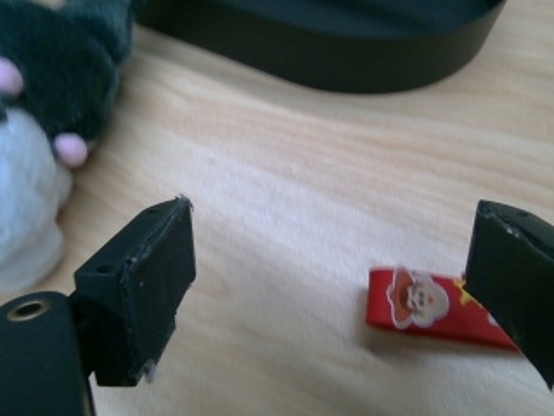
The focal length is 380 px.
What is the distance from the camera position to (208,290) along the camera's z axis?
0.12 metres

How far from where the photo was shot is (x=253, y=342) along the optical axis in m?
0.12

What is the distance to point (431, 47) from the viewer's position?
146 millimetres

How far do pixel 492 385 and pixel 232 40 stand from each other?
0.531ft

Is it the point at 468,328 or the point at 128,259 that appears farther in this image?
the point at 468,328

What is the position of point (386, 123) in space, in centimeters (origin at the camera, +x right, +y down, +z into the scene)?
(4.7, -3.6, 15.7)

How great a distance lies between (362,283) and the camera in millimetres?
123

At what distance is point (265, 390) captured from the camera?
10.8 cm

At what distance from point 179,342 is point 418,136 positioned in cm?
11.9

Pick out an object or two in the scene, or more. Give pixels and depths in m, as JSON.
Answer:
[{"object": "red tag", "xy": [430, 307], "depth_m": 0.104}]

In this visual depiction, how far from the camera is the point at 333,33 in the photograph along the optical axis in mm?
141

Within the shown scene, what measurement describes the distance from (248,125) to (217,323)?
8.1 cm

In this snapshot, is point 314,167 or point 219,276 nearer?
point 219,276

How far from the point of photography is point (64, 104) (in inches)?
4.93

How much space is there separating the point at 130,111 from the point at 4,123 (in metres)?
0.06

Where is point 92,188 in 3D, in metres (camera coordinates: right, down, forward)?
(-0.068, -0.007, 0.143)

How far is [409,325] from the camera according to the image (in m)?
0.10

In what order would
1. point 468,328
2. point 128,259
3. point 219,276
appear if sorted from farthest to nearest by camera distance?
point 219,276 → point 468,328 → point 128,259
